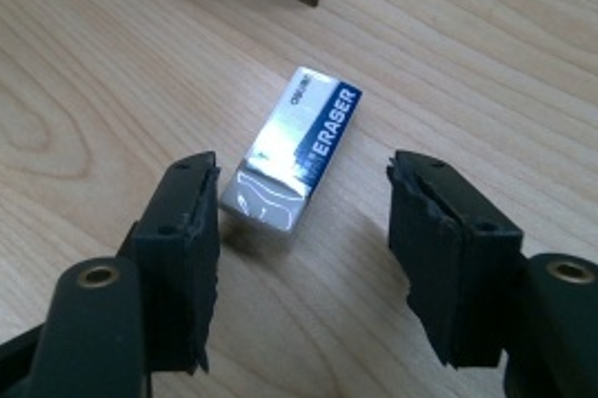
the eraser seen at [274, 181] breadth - 1.4 centimetres
